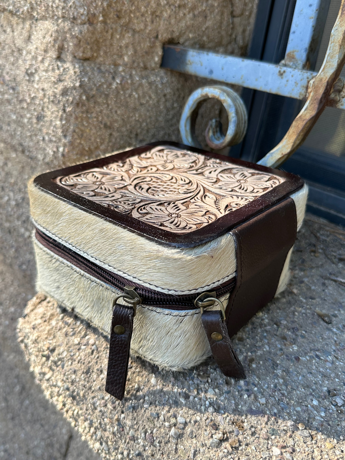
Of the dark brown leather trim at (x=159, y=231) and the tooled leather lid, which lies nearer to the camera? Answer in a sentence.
The dark brown leather trim is in front.
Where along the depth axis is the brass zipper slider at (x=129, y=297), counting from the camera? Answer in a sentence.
That's 30.2 cm.
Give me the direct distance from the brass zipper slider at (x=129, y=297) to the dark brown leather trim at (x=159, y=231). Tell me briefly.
~3.9 cm
